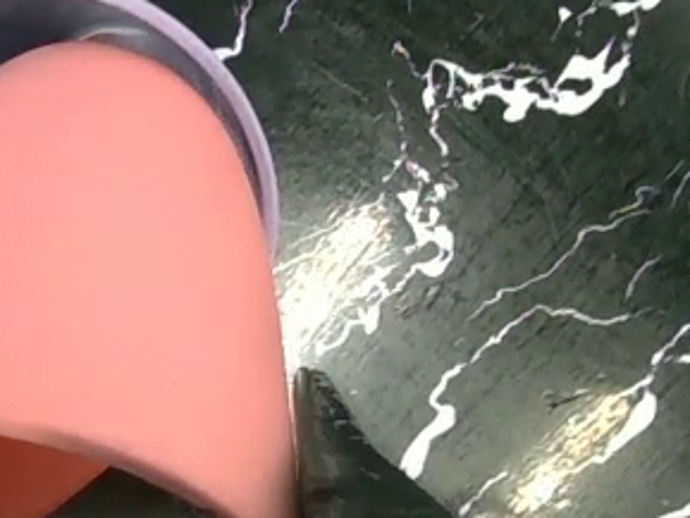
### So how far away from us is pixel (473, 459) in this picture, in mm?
338 mm

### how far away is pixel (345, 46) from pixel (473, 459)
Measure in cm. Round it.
15 cm

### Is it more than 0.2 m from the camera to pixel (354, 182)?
Yes

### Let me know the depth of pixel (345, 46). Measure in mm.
289 mm

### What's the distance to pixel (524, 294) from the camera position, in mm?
321 mm

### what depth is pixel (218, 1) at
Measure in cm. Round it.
28 cm

